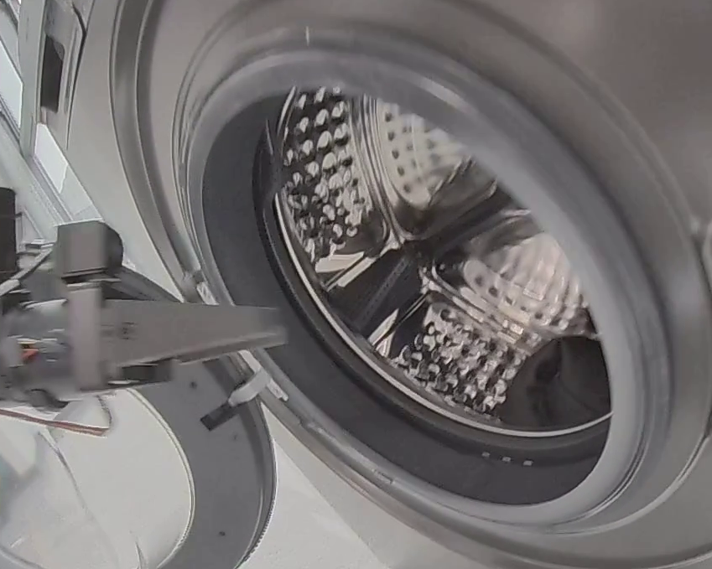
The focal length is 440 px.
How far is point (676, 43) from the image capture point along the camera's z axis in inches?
3.19

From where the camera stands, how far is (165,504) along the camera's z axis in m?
0.38

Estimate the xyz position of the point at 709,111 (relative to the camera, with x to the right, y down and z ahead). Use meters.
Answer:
(0.081, -0.046, 0.083)

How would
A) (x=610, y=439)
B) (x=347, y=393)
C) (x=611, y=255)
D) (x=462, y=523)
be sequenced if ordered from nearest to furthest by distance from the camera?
(x=611, y=255), (x=610, y=439), (x=462, y=523), (x=347, y=393)

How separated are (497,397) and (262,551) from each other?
0.66m

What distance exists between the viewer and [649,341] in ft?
0.41

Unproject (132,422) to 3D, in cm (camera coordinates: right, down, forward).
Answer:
(-20.5, 11.6, 36.3)

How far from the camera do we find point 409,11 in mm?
126

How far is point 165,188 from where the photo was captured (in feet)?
1.02

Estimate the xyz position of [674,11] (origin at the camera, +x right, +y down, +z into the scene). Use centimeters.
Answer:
(6.7, -6.6, 7.7)

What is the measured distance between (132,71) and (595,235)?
0.860ft

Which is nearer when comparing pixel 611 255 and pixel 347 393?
pixel 611 255

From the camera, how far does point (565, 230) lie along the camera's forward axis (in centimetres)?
12.6

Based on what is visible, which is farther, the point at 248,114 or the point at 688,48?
the point at 248,114

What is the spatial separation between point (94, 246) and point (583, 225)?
239mm

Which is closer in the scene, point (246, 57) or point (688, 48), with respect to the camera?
point (688, 48)

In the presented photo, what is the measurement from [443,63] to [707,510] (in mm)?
207

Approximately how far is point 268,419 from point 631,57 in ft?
1.48

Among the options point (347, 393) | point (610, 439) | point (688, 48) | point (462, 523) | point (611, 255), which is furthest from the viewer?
point (347, 393)

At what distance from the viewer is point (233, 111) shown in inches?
7.92

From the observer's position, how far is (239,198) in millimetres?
311

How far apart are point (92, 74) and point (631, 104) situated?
1.028 ft

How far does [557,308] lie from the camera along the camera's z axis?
1.642 feet
